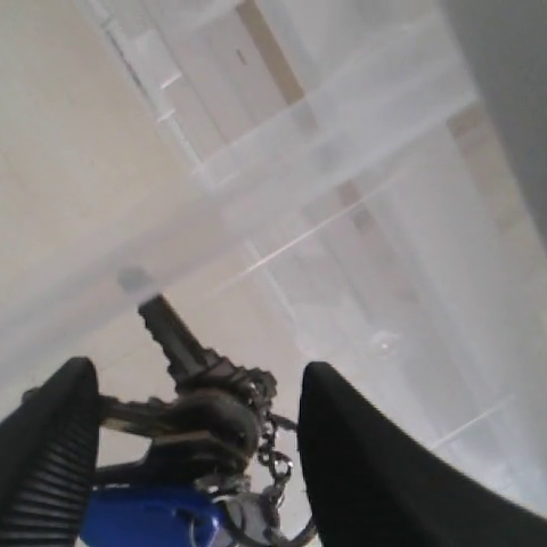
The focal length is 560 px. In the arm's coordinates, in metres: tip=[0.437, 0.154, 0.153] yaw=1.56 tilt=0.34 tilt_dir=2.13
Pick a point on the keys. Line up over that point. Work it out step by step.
Keys: at (207, 416)
Going straight down, the gripper lands at: (194, 387)
Error right in the picture ≈ 0.002 m
Error up in the picture ≈ -0.006 m
Picture right, in the arm's axes = (cos(yaw), sin(yaw)) = (cos(1.56), sin(1.56)) = (0.011, 1.000)
Picture up, in the arm's axes = (-sin(yaw), cos(yaw)) = (-1.000, 0.011)
Move = error right · picture right + error up · picture up = 0.002 · (0.011, 1.000) + (-0.006) · (-1.000, 0.011) = (0.006, 0.002) m
Goal = tip + move = (0.437, 0.154) + (0.006, 0.002) = (0.443, 0.156) m
Length of the move = √(0.006² + 0.002²) = 0.006 m
Lined up before moving (within 0.02 m)? 0.006 < 0.02, so yes
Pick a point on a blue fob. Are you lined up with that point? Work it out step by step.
Blue fob: at (149, 517)
Going straight down, the gripper lands at: (194, 387)
Error right in the picture ≈ -0.011 m
Error up in the picture ≈ -0.027 m
Picture right, in the arm's axes = (cos(yaw), sin(yaw)) = (cos(1.56), sin(1.56)) = (0.011, 1.000)
Picture up, in the arm's axes = (-sin(yaw), cos(yaw)) = (-1.000, 0.011)
Move = error right · picture right + error up · picture up = -0.011 · (0.011, 1.000) + (-0.027) · (-1.000, 0.011) = (0.027, -0.011) m
Goal = tip + move = (0.437, 0.154) + (0.027, -0.011) = (0.464, 0.143) m
Length of the move = √(0.027² + (-0.011)²) = 0.029 m
Lined up (within 0.02 m)? 0.029 ≥ 0.02, so no
